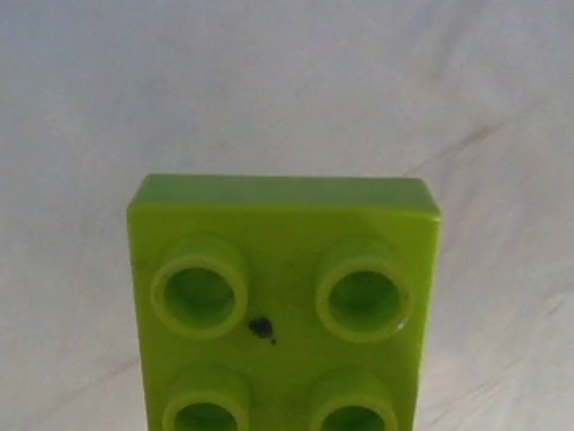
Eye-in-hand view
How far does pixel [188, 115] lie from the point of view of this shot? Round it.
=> 14 centimeters
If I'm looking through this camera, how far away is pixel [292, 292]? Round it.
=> 7 centimeters
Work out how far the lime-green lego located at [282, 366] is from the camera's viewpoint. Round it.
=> 7 centimeters
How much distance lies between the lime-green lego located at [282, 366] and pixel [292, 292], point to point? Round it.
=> 1 centimeter
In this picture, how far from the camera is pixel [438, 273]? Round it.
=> 15 centimeters
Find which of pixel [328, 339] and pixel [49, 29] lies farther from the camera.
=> pixel [49, 29]
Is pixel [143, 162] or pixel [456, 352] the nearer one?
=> pixel [143, 162]
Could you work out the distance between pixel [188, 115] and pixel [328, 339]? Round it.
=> 8 centimeters
